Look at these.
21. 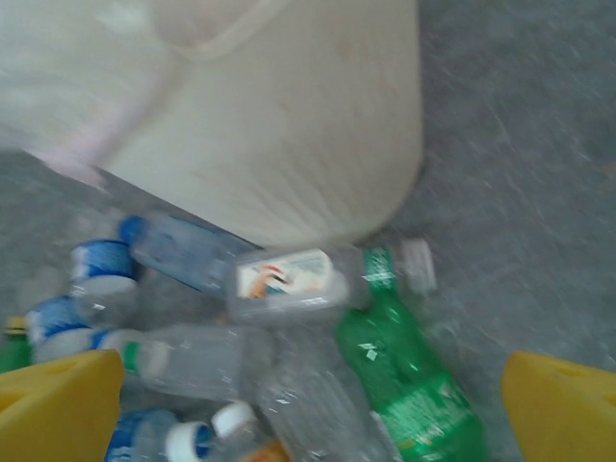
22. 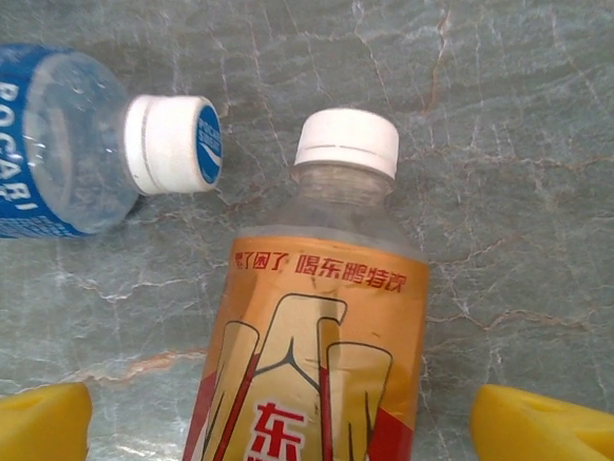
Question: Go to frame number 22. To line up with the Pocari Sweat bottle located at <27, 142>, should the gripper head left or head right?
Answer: left

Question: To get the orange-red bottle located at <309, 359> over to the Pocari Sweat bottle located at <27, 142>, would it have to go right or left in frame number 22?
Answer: left

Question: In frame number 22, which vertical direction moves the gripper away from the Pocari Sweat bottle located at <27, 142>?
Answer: down

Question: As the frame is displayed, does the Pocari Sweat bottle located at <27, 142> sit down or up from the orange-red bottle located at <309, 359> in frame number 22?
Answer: up

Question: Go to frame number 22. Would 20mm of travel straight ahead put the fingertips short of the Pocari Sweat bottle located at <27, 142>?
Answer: Yes

